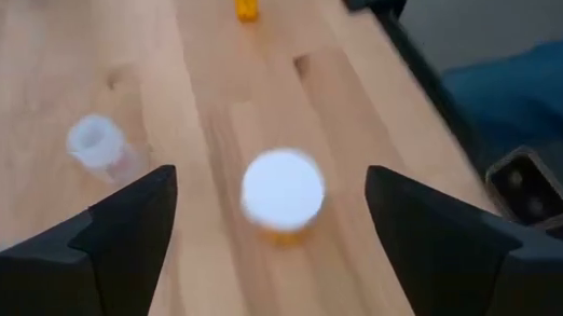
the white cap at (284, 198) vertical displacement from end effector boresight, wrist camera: down: 43 mm
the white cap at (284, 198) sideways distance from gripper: right: 14 mm
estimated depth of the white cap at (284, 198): 183 mm
